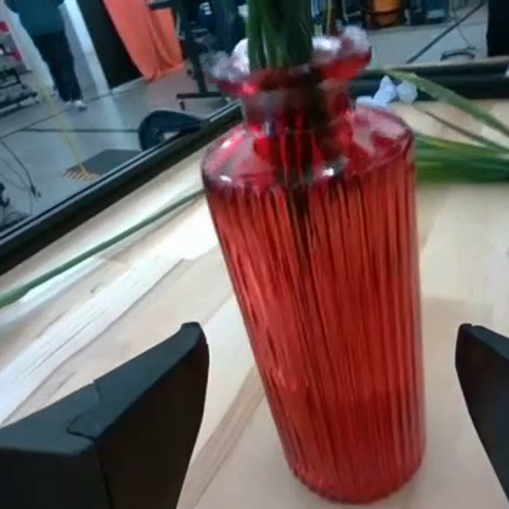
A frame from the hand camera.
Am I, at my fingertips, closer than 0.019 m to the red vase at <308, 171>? Nope.
